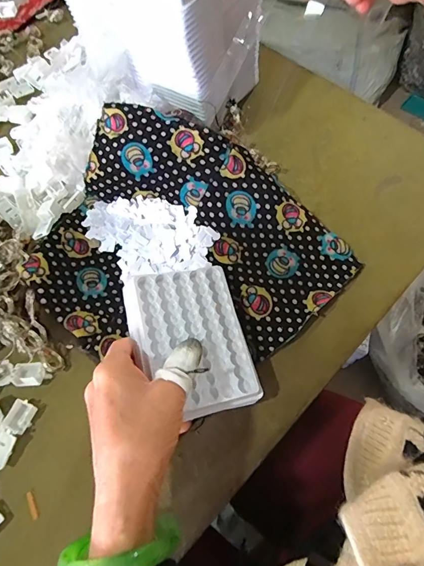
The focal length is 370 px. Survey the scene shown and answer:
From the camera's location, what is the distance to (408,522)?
232 millimetres

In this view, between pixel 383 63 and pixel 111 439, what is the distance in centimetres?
151.3

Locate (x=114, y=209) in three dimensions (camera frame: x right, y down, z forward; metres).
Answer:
(-0.106, -0.080, 0.409)

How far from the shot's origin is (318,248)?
38.1cm

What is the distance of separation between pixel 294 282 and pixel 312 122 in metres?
0.22

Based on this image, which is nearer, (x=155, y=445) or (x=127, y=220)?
(x=155, y=445)

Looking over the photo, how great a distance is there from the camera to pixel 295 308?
359 millimetres

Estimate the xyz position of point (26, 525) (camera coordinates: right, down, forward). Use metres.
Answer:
(-0.151, 0.198, 0.306)

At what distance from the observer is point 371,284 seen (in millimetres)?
375

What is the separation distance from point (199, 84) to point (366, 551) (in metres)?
0.41

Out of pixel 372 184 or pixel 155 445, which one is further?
pixel 372 184

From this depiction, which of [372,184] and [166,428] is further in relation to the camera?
[372,184]

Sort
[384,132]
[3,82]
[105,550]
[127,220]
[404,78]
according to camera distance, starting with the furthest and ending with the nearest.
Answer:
[404,78], [3,82], [384,132], [127,220], [105,550]

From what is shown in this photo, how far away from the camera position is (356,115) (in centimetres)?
47.2

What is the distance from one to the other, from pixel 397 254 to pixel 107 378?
31.3 centimetres

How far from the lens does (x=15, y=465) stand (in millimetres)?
325

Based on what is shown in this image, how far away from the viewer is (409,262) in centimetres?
38.7

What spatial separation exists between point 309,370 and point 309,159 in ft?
0.82

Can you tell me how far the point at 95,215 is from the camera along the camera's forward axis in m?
0.41

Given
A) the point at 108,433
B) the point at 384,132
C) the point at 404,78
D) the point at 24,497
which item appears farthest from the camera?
the point at 404,78

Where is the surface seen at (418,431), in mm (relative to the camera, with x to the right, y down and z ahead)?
(224, 161, 403)

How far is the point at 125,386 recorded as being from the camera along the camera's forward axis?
0.26 meters

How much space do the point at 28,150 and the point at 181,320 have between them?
0.29m
